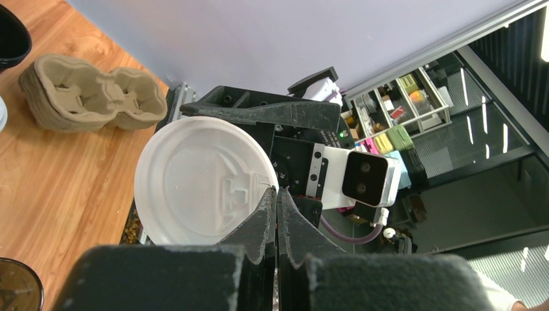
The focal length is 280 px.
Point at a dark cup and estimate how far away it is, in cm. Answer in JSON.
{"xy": [16, 45], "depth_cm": 34.5}
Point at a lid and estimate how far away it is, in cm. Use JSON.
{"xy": [204, 171], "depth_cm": 15.8}
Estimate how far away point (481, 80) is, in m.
3.718
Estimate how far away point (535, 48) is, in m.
2.986
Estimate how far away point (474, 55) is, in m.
3.887
